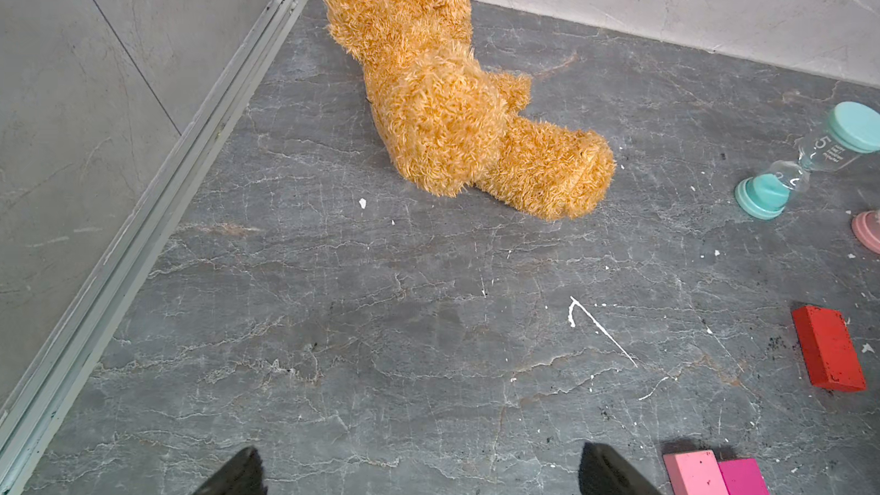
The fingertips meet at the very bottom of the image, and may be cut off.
How far does the hand have to reach forward to get level with the red block at (827, 345)? Use a full sentence.
Answer: Only counting the approach direction, the red block at (827, 345) is forward of the fingertip plane by 17 cm.
How far is it from the fingertips to the pink block at (743, 478)? Use a full sentence.
Answer: Measured at the fingertips, my distance to the pink block at (743, 478) is 27 cm.
Work out how far left or right the red block at (827, 345) is from the claw. Use a full sentence.
Answer: The side offset from the fingertips to the red block at (827, 345) works out to 32 cm to the right.
